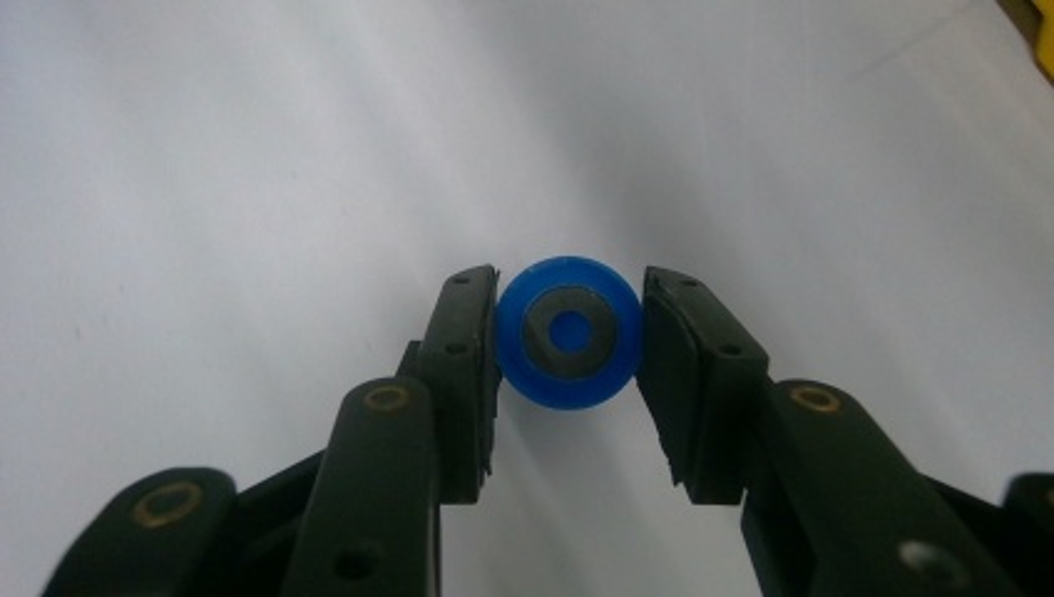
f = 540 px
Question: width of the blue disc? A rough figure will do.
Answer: 24mm

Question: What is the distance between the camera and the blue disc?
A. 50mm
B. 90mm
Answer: B. 90mm

